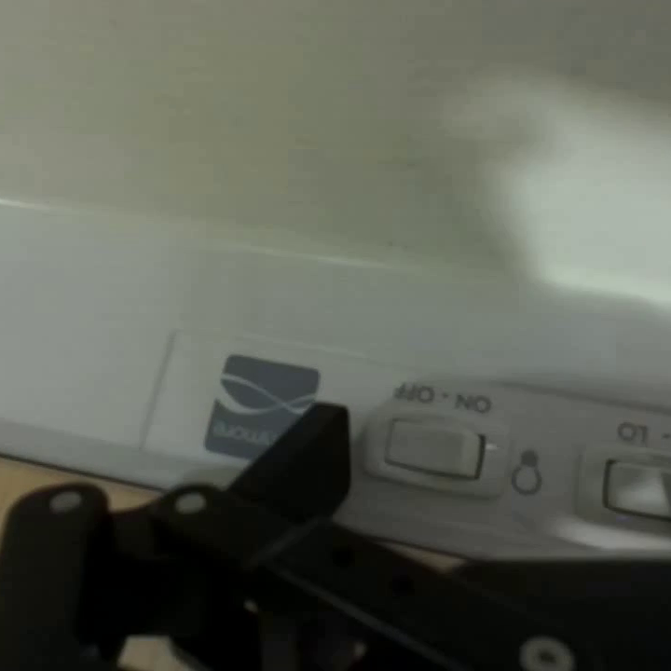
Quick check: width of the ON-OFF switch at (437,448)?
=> 0.011 meters.
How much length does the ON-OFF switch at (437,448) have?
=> 0.020 meters.
